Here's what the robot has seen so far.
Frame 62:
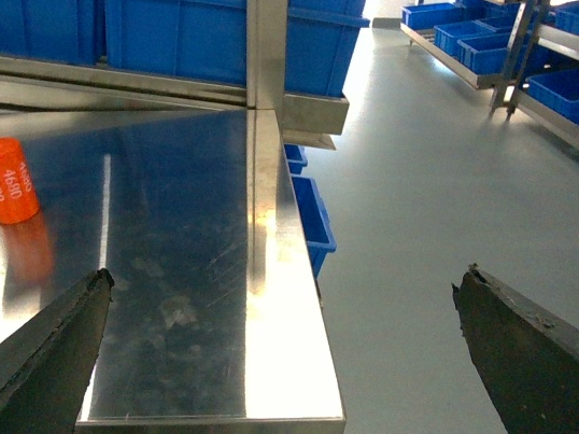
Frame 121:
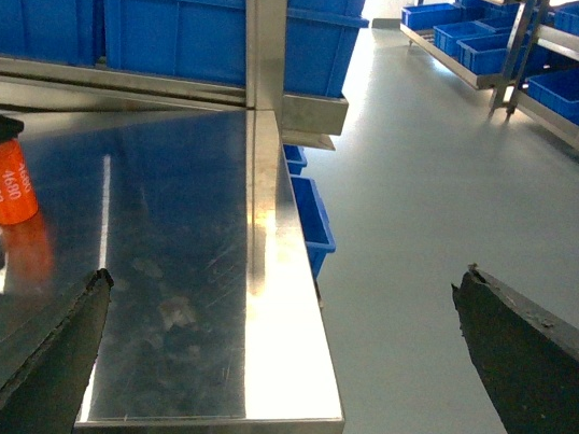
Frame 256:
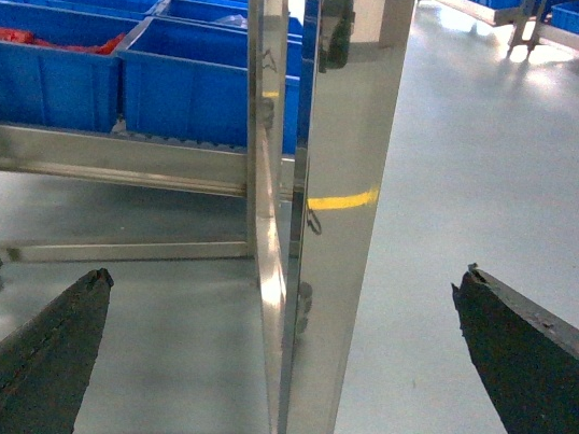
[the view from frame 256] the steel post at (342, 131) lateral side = Right.
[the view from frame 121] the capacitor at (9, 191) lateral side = Left.
